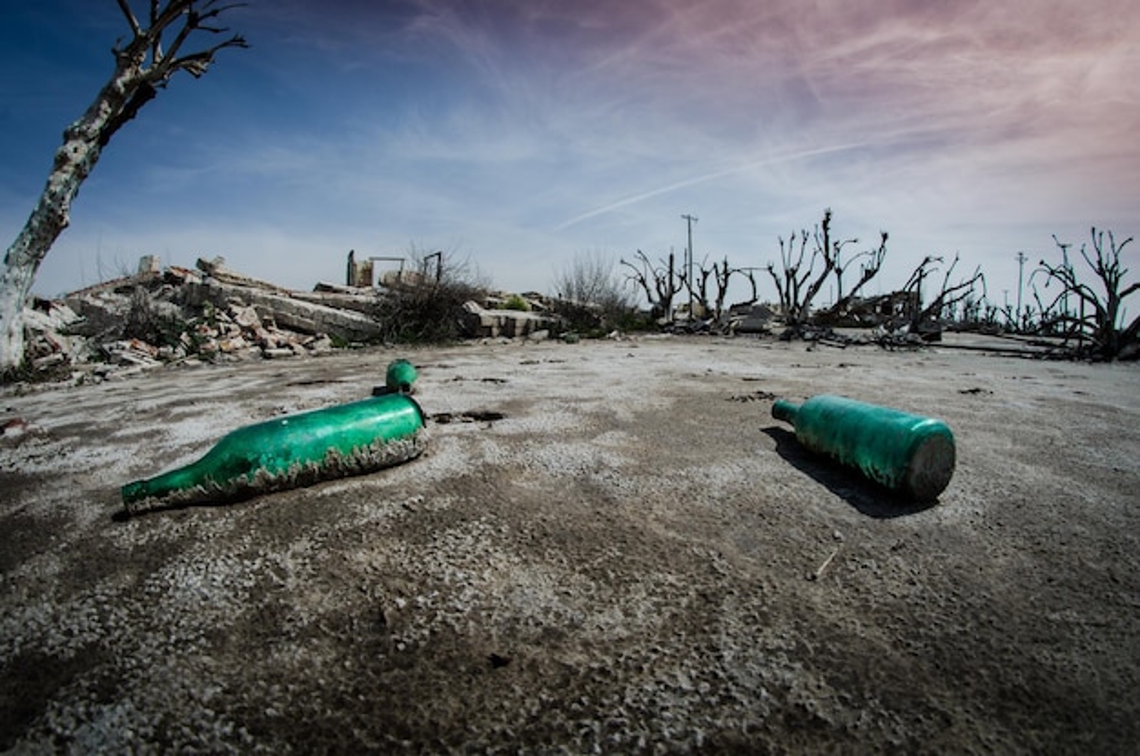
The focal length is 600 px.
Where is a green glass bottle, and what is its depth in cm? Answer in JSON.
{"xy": [290, 452], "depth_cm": 54.3}
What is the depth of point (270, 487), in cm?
54.1
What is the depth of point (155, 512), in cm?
52.5
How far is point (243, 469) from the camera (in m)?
0.530
